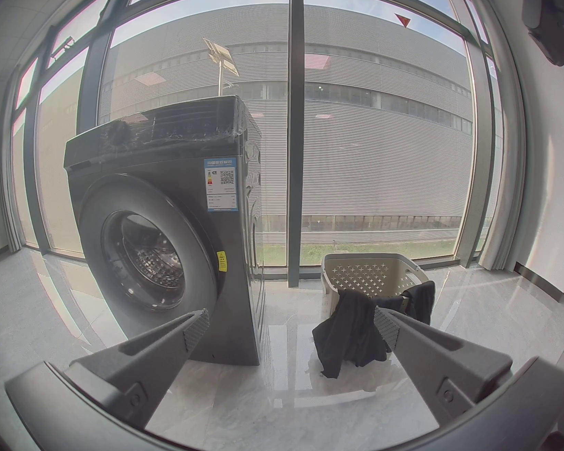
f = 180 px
Comparing pixel (330, 131) with pixel (222, 101), the nearer to the camera is pixel (222, 101).
From the look of it, pixel (125, 233) is 44 cm from the camera.
The camera is separated from pixel (434, 261) by 111 cm.
Between pixel (300, 368) and pixel (336, 178), the object deeper in the scene is pixel (336, 178).
